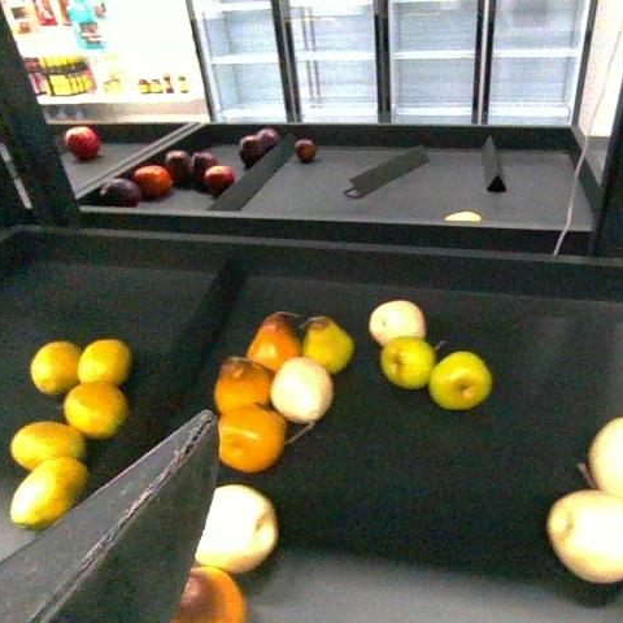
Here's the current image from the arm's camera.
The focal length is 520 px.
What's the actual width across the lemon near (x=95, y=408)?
73 millimeters

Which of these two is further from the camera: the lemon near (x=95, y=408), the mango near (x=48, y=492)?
the lemon

